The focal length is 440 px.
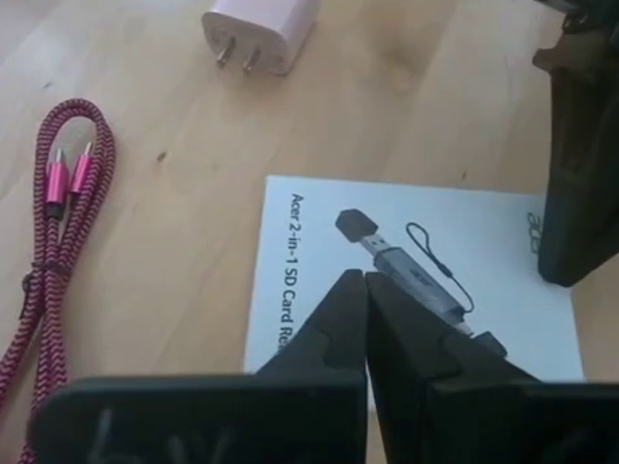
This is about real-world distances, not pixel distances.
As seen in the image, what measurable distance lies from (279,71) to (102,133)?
0.081 m

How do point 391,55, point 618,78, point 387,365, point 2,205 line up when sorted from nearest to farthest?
1. point 387,365
2. point 618,78
3. point 2,205
4. point 391,55

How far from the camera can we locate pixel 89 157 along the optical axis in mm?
179

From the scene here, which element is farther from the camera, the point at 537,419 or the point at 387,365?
the point at 387,365

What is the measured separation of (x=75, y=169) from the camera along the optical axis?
0.177 m

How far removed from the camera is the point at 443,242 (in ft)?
0.565

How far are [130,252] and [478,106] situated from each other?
0.539 feet

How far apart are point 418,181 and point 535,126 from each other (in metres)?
0.064

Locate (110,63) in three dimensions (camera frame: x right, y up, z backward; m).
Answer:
(-0.094, 0.080, -0.209)

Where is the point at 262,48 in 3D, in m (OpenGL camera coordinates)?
(-0.021, 0.081, -0.194)

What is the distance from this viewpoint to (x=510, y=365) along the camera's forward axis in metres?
0.063

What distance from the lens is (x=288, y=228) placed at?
0.175 metres

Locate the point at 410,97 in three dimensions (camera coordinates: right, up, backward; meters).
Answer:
(0.047, 0.063, -0.202)

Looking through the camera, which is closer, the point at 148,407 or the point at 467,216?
the point at 148,407

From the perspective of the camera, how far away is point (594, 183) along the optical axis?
12.7 centimetres

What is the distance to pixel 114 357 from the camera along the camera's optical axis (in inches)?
6.22

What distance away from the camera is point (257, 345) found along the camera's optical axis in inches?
6.18

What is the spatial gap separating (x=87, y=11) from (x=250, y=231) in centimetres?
14.8

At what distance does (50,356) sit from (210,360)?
0.053m

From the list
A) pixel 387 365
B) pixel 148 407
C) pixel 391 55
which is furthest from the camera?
pixel 391 55

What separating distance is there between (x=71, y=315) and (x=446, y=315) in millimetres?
137

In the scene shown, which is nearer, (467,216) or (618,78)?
(618,78)

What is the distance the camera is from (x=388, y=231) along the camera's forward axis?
174mm
